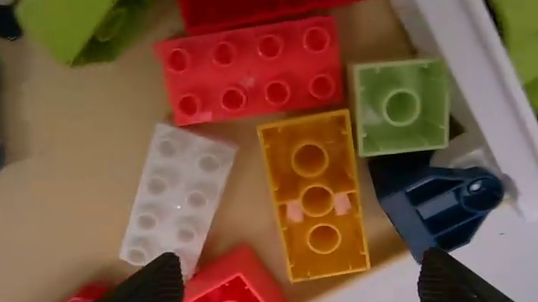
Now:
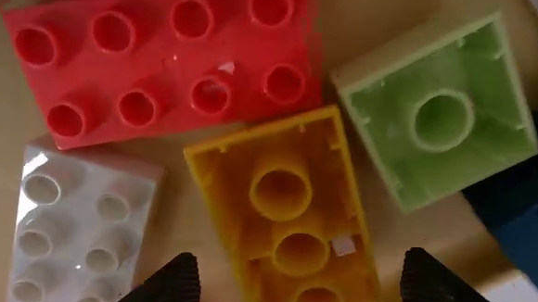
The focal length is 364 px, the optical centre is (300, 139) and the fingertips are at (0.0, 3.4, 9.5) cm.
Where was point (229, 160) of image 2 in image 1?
[281, 137]
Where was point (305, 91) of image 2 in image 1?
[334, 92]
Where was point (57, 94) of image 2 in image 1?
[186, 89]
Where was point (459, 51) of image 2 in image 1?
[420, 72]
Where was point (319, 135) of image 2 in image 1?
[336, 125]
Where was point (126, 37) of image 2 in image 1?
[231, 56]
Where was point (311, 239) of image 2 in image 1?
[324, 191]
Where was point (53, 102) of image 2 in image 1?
[183, 94]
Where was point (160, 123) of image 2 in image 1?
[246, 109]
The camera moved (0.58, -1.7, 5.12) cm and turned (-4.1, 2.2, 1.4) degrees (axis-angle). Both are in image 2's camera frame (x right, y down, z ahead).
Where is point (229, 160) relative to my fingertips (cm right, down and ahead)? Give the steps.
In image 1: (281, 137)
Lens distortion: small
Corrected for the turn = (281, 137) rotated by (4.1, -2.2, -1.4) degrees = (267, 111)
Parallax in y = 111 - 160 = -49 px
Pixels from centre = 111 - 139 = -28 px
Depth = (focal length * move down - pixels from centre * move ahead) / parallax = (364 * (-1.7) - (-28) * 5.12) / (-49) = (-618.8 - (-143.36)) / (-49) = -475.44 / (-49) = 9.7 cm
Right of the camera = (x - centre x) * depth / focal length = (229 - 300) * 9.7 / 364 = -1.9 cm
Down from the camera = (y - centre y) * depth / focal length = (160 - 139) * 9.7 / 364 = 0.6 cm
Offset = (right, down, depth) - fingertips = (-1.9, 0.6, 9.7) - (0.0, 3.4, 9.5) = (-1.9, -2.8, 0.2) cm
Between the fingers? no
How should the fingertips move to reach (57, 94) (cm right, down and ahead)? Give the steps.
In image 1: (186, 89)
Lens distortion: small
Corrected for the turn = (186, 89) rotated by (4.1, -2.2, -1.4) degrees = (167, 64)
Parallax in x = 167 - 57 = 110 px
Pixels from centre = 167 - 300 = -133 px
Depth = (focal length * move right - pixels from centre * move ahead) / parallax = (364 * 0.58 - (-133) * 5.12) / 110 = (211.12 - (-680.96)) / 110 = 892.08 / 110 = 8.1 cm
Right of the camera = (x - centre x) * depth / focal length = (57 - 300) * 8.1 / 364 = -5.4 cm
Down from the camera = (y - centre y) * depth / focal length = (94 - 139) * 8.1 / 364 = -1.0 cm
Offset = (right, down, depth) - fingertips = (-5.4, -1.0, 8.1) - (0.0, 3.4, 9.5) = (-5.4, -4.4, -1.4) cm
Between the fingers? no
